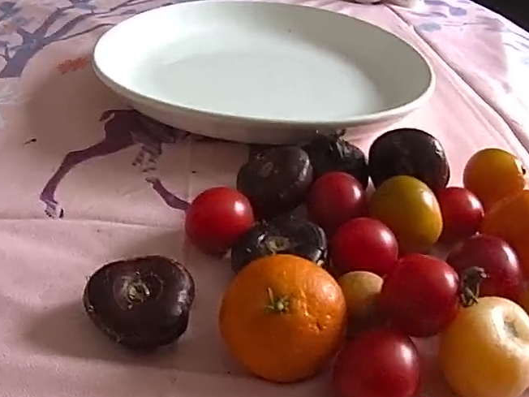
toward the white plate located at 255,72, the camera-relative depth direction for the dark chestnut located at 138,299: farther
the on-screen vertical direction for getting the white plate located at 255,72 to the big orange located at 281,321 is down
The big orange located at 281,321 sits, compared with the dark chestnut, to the right in the photo.
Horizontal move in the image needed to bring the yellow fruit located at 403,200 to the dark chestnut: left.
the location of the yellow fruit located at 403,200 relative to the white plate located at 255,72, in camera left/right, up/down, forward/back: 4.7 cm right, 12.8 cm down and 16.7 cm back
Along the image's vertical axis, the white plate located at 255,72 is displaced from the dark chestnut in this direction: up.
